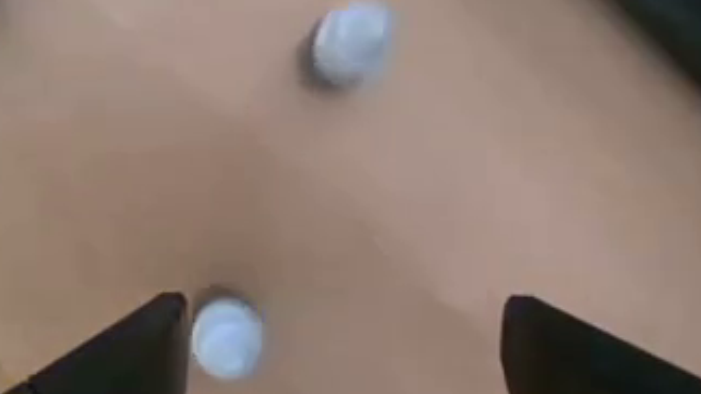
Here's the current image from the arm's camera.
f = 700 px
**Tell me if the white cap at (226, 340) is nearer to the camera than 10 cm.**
No.

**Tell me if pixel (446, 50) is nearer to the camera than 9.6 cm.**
No.

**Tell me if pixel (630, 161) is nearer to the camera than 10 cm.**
No.

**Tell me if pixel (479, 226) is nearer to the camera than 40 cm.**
Yes.

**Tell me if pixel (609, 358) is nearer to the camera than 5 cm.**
No.

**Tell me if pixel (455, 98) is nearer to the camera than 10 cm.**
No.

